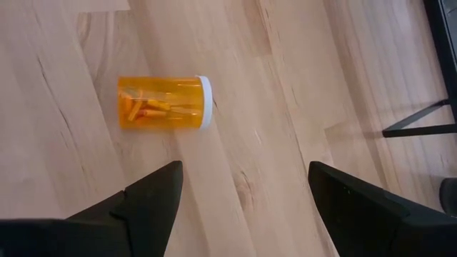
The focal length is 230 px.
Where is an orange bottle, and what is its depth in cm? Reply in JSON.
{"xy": [164, 103], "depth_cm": 18.0}
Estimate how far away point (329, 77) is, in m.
0.30
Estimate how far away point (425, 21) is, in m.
0.43
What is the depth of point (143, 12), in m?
0.20
